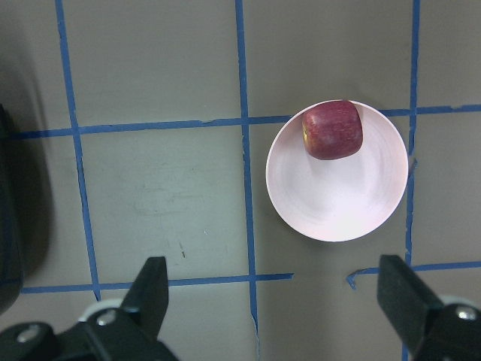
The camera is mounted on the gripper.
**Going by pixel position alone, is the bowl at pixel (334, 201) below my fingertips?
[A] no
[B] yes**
A

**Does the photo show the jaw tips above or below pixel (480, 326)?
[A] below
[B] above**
B

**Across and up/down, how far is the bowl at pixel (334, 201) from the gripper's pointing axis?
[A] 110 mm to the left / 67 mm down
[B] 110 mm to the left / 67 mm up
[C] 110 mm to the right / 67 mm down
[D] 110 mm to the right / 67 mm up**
C

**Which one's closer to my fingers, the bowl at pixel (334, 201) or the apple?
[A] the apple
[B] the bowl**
A

